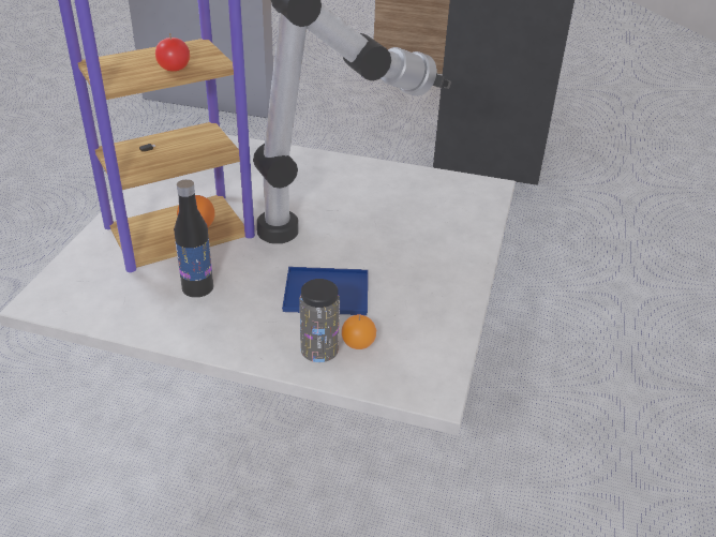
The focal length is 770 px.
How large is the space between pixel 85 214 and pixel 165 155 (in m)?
1.448

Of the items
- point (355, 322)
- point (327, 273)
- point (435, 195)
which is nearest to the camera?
point (355, 322)

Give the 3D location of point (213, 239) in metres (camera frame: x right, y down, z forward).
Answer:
(-0.295, -0.059, 1.565)

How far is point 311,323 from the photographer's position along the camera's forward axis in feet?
4.105

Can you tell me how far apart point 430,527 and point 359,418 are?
1.192 feet

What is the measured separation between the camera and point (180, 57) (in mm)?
1324

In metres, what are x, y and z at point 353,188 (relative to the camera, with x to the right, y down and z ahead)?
(-0.011, -0.184, 1.757)

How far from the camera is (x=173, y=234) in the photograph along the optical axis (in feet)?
5.171

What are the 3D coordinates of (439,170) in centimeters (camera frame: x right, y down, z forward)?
(19.4, -23.1, 182.9)

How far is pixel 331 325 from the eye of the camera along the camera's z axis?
126.1 centimetres

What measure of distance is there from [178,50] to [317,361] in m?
0.588

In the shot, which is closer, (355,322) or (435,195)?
(355,322)

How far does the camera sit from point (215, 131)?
155.8 centimetres

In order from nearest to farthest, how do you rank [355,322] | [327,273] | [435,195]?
[355,322]
[327,273]
[435,195]

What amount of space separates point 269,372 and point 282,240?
0.364 metres

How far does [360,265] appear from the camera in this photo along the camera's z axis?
1529 millimetres

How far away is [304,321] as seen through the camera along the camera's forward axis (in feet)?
4.127

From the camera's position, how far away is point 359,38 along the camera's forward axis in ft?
4.554

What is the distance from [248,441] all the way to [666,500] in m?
1.036

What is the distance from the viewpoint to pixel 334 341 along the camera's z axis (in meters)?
1.291

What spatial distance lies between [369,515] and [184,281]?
77.4 centimetres
